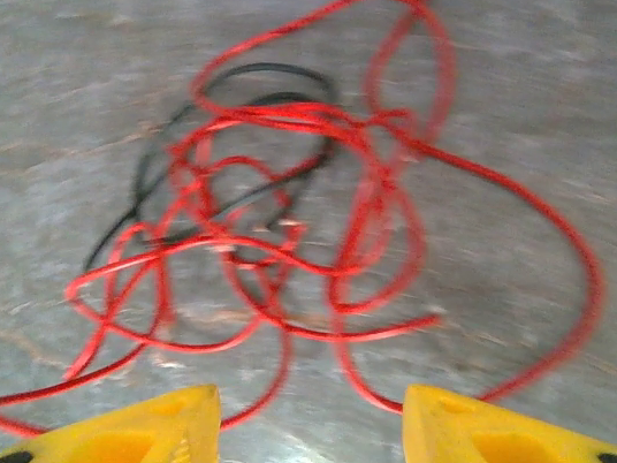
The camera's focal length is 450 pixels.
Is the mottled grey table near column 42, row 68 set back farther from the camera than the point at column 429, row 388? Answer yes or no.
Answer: yes
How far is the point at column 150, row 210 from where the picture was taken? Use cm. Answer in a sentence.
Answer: The z-distance from the camera to the point at column 150, row 210 is 21.8 centimeters.
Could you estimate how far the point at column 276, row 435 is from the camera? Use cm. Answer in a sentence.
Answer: From the viewpoint of this photo, the point at column 276, row 435 is 18.2 centimeters away.
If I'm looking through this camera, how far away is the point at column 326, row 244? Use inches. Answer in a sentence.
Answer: Seen from the camera, the point at column 326, row 244 lies at a depth of 7.3 inches.
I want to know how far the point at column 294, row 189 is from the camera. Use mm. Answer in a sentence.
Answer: The camera sees the point at column 294, row 189 at a depth of 194 millimeters.
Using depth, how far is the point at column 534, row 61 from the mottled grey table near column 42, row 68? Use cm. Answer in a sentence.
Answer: The point at column 534, row 61 and the mottled grey table near column 42, row 68 sit about 25.6 centimeters from each other.
